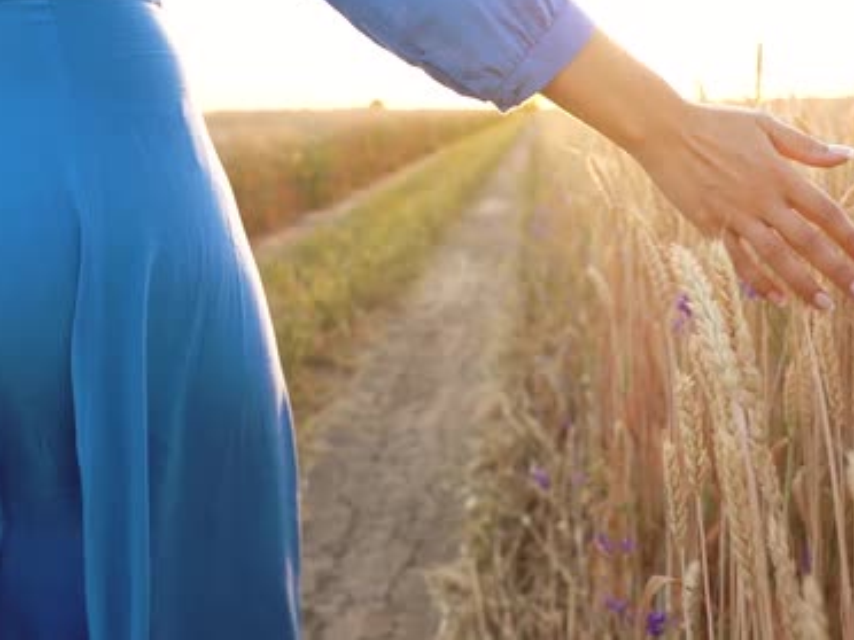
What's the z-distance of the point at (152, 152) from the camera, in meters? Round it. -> 0.84m
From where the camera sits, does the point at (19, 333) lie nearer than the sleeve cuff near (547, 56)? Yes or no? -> yes
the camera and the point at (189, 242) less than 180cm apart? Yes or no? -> yes
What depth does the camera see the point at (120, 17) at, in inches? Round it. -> 34in
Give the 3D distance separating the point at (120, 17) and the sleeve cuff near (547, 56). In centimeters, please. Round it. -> 26cm
